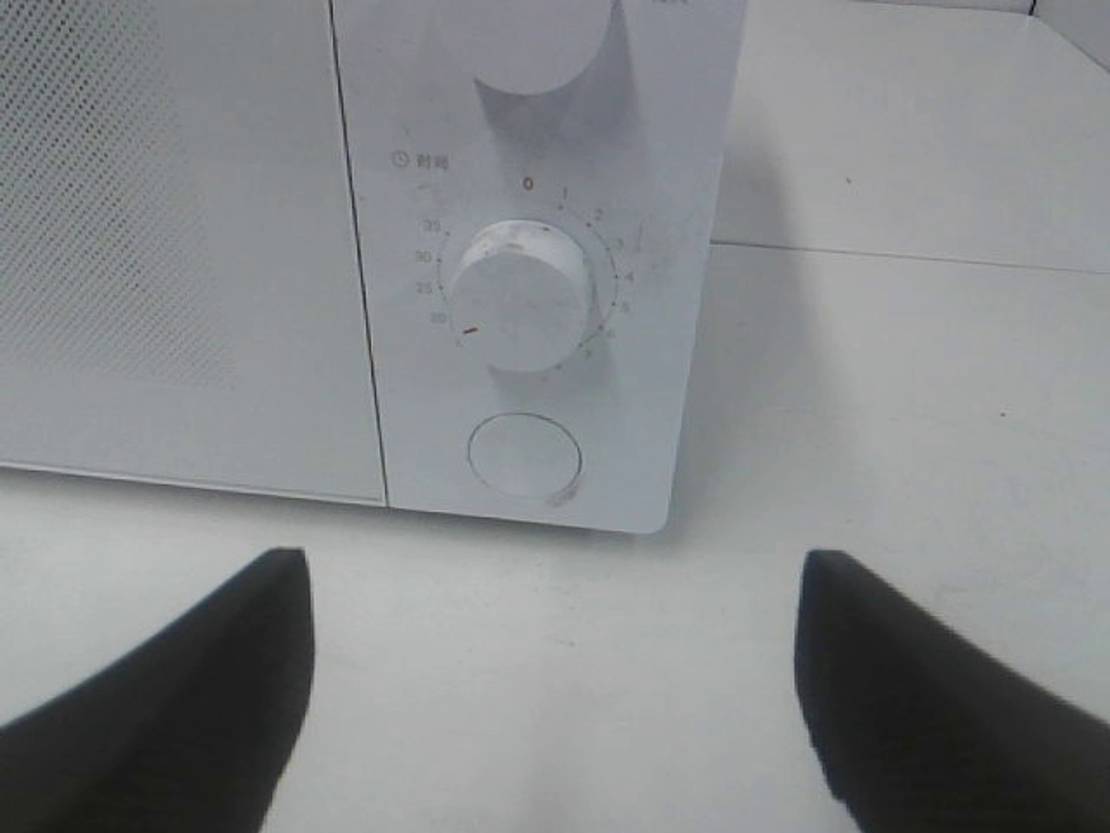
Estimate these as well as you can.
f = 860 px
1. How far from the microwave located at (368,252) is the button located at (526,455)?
3.1 inches
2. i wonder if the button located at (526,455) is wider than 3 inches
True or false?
false
